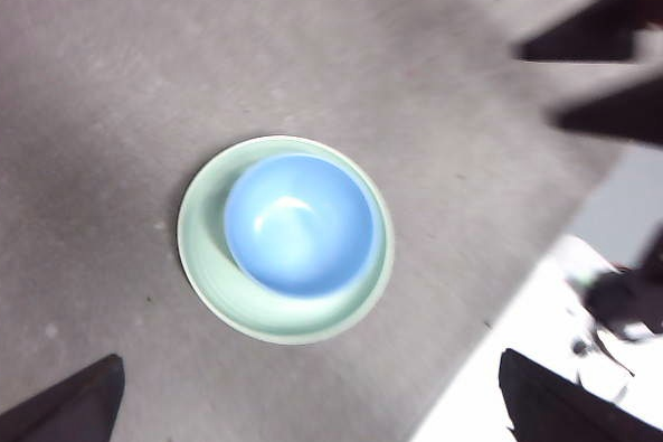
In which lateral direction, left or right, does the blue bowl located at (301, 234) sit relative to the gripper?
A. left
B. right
A
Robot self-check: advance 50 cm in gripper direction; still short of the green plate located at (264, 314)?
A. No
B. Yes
A
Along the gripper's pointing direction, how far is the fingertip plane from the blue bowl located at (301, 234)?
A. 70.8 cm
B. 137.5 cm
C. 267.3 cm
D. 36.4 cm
D
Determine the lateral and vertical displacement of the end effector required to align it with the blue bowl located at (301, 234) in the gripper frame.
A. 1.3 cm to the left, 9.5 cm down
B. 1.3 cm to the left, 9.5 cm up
A
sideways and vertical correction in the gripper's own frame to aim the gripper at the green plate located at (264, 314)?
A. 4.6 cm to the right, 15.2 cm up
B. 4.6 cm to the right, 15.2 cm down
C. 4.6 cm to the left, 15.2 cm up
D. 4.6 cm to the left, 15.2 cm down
D
